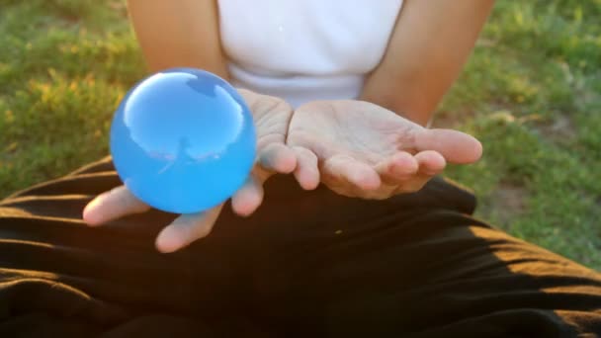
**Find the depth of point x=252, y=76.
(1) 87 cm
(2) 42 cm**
1

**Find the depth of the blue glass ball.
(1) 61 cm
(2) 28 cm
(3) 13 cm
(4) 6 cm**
1

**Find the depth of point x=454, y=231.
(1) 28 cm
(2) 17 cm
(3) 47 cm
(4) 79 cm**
4

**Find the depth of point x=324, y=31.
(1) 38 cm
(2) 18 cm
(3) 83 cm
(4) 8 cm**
3

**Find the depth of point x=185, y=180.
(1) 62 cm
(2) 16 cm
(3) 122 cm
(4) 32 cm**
1

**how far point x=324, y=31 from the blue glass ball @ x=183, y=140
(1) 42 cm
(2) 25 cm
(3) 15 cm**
2

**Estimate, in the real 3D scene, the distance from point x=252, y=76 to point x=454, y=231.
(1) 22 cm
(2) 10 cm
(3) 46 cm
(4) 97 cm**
1

